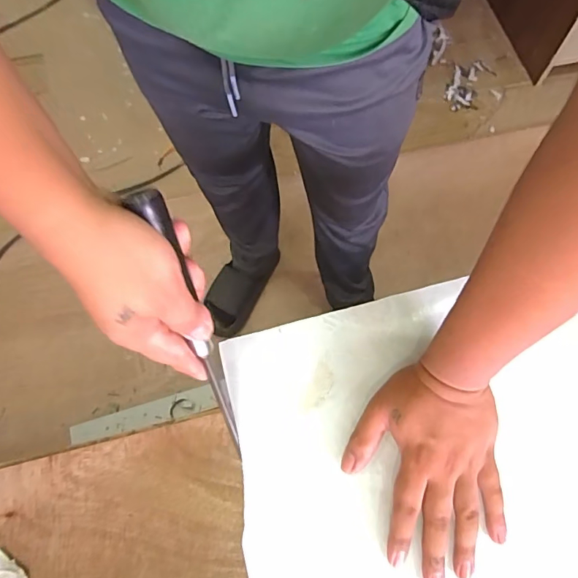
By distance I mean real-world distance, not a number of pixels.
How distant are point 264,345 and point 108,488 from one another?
442 mm

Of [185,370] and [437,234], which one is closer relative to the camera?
[185,370]

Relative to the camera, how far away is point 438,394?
36.3 cm

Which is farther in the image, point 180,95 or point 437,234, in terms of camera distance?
point 437,234

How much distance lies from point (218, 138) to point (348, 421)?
17.42 inches

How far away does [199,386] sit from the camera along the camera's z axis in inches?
41.79

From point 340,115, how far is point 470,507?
1.414ft

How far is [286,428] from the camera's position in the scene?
0.401m

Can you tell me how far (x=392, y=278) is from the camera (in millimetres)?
1196

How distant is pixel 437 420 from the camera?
1.166 ft

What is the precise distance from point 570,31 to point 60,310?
1599 mm

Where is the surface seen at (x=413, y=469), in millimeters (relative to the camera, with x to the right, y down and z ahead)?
(101, 145, 351)

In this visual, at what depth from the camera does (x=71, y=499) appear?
2.280ft

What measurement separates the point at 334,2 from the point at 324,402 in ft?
1.025

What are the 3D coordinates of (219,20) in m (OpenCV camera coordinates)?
(-0.046, -0.183, 0.316)

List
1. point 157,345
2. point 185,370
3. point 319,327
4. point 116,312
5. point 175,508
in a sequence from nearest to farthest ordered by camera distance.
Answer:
point 116,312
point 157,345
point 185,370
point 319,327
point 175,508

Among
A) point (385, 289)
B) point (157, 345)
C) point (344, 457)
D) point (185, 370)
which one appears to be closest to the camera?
point (157, 345)

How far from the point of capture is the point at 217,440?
0.724 m

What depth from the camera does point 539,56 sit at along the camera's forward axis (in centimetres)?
138.6

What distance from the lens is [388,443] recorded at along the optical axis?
39.1cm

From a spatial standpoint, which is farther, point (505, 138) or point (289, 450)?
point (505, 138)

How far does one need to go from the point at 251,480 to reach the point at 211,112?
44.8 cm

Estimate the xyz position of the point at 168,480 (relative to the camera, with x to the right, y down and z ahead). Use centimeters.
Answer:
(-18.1, 29.5, 70.1)
